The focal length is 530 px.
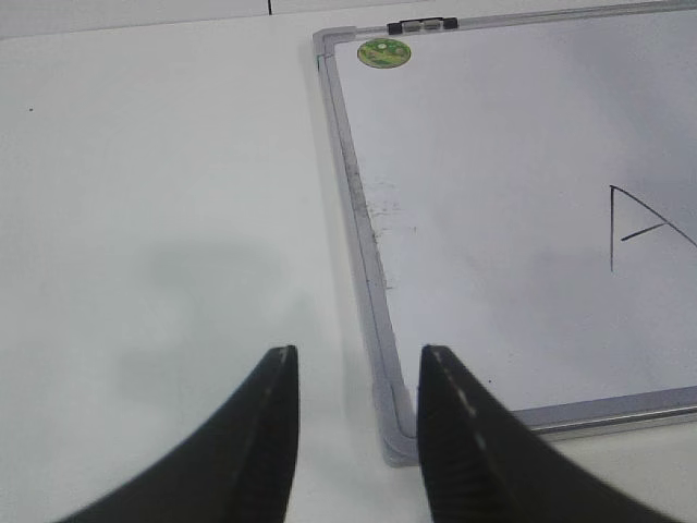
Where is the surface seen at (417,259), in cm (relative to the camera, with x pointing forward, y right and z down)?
(38.1, 4.9, 1.2)

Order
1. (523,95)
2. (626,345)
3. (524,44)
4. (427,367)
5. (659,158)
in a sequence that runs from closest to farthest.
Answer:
(427,367), (626,345), (659,158), (523,95), (524,44)

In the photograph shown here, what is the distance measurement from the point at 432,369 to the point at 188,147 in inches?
16.44

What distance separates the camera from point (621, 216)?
1.324 feet

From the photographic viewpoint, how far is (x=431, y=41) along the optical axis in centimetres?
55.7

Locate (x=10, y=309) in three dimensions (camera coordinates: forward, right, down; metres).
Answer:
(0.373, -0.233, 0.046)

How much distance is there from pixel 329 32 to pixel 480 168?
0.801ft

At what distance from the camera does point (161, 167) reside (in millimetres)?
460

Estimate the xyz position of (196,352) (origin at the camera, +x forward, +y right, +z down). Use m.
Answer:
(0.348, -0.099, 0.071)

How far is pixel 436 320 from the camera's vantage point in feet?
1.149

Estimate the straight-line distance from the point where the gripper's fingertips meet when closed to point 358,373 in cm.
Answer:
22.0

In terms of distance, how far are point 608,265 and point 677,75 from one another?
259 millimetres

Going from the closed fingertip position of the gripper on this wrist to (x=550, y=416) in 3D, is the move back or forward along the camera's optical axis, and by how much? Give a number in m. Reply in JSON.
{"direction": "forward", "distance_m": 0.189}

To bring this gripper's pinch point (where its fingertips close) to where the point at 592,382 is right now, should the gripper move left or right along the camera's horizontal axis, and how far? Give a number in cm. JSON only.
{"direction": "right", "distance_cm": 14.3}

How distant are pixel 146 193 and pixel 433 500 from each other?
1.290 feet

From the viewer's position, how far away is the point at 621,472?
0.975ft

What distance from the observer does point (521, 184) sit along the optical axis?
0.426 m

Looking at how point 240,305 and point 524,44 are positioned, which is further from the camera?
point 524,44

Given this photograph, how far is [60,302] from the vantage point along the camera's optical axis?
0.376 m

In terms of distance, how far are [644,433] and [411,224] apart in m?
0.196

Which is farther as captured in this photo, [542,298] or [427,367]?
[542,298]

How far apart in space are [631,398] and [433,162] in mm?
224

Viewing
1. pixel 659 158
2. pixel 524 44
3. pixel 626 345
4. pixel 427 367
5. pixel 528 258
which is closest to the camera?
pixel 427 367

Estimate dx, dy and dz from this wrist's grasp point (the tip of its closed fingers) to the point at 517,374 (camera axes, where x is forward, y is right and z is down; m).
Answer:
(0.206, 0.100, 0.044)

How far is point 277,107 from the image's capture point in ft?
1.665

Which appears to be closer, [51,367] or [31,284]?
[51,367]

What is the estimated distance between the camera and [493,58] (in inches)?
21.13
